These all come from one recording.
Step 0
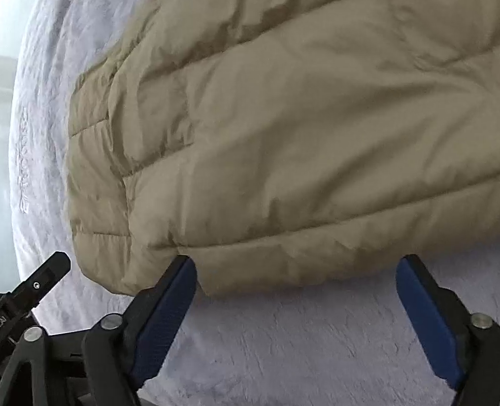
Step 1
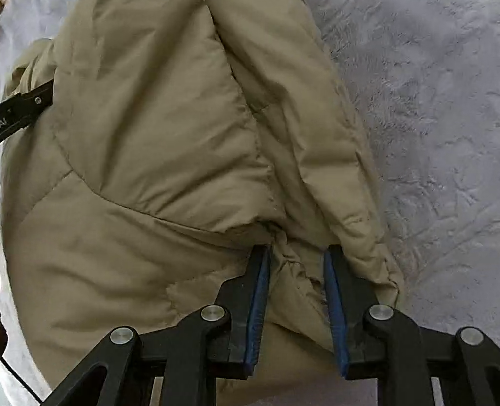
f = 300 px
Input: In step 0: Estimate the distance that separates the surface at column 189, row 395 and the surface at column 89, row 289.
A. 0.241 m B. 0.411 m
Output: A
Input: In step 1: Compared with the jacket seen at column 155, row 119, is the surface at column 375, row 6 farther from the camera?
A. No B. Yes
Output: B
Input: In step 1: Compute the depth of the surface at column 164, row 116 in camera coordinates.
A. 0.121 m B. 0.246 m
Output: A
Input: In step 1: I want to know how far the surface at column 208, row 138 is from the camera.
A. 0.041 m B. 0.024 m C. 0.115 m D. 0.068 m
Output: C
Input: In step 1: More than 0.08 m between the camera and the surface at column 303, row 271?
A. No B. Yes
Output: B
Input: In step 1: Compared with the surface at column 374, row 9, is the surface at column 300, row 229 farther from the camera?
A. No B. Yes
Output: A
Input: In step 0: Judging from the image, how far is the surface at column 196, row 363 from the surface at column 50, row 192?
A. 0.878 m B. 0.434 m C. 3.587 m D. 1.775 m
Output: B
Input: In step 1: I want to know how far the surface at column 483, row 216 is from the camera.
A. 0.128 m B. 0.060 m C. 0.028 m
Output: A
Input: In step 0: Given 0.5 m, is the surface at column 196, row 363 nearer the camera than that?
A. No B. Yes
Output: B
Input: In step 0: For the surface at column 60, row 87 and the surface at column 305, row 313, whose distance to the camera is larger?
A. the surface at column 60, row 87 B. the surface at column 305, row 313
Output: A
